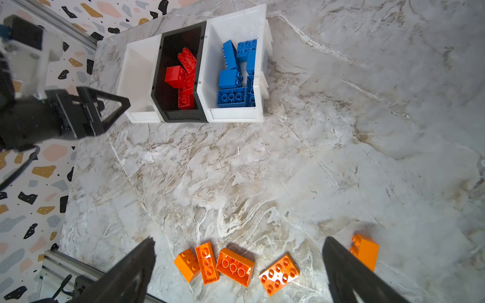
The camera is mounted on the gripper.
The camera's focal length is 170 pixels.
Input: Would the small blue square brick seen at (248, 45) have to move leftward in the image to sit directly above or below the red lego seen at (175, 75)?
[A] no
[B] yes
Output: [B] yes
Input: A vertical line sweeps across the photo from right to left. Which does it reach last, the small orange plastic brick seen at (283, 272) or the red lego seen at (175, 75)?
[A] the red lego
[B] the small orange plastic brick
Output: [A] the red lego
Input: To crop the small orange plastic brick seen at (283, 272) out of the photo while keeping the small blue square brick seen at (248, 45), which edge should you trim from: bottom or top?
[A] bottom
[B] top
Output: [A] bottom
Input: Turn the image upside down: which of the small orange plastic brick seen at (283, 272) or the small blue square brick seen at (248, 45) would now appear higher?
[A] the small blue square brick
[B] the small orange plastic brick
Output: [B] the small orange plastic brick
